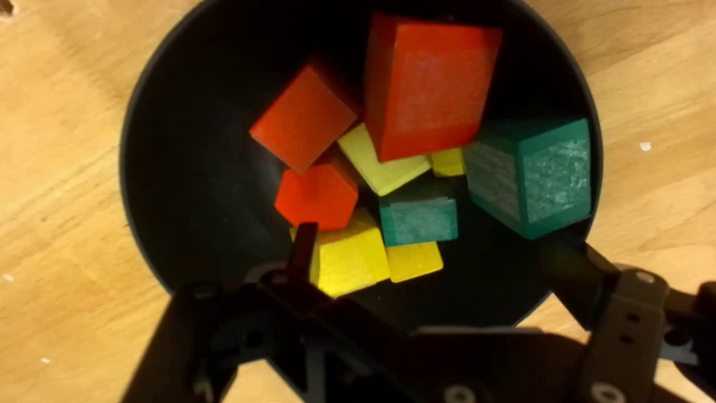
Operator: Can the hand, opened 71 millimetres, get around the large green block at (531, 173)? (Y/N)
Robot: Y
Operator: Which sits further from the lens, the small green block at (422, 220) or the large green block at (531, 173)?
Robot: the small green block
Operator: which one closer to camera, the smaller yellow block at (415, 262) or the large red block at (439, 90)?
Robot: the large red block
